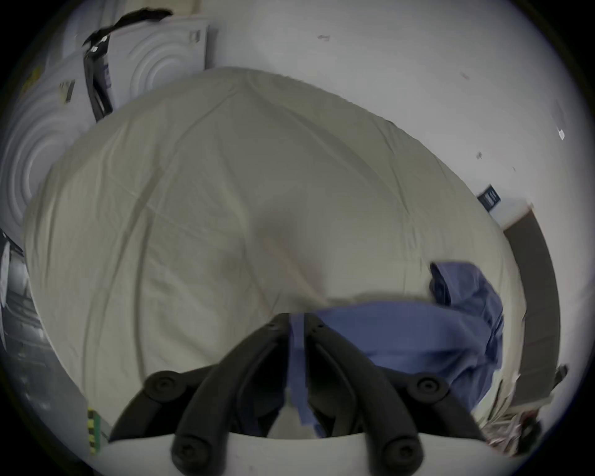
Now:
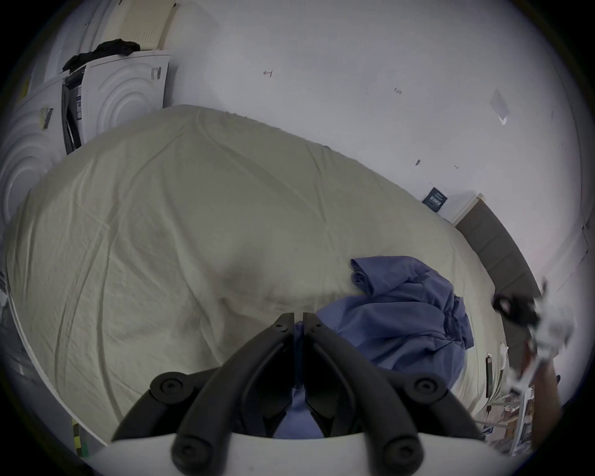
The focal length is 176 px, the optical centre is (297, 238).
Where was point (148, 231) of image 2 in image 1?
[200, 209]
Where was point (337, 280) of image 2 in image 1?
[419, 286]
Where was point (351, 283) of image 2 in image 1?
[429, 291]
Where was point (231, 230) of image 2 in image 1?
[312, 215]
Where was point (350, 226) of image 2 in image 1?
[428, 222]
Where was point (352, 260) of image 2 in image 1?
[433, 264]
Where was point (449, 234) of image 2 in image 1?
[499, 239]
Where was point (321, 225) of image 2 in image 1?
[404, 218]
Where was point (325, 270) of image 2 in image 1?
[409, 273]
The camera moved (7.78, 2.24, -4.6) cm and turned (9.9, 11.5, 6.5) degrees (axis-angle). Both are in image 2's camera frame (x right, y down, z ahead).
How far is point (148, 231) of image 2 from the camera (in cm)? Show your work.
Same point in image 1: (200, 209)
Lens distortion: too large to triangulate
Depth by eye ≈ 20.5 cm
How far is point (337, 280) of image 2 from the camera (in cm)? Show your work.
Same point in image 1: (419, 286)
Lens distortion: too large to triangulate
Depth by eye ≈ 27.7 cm
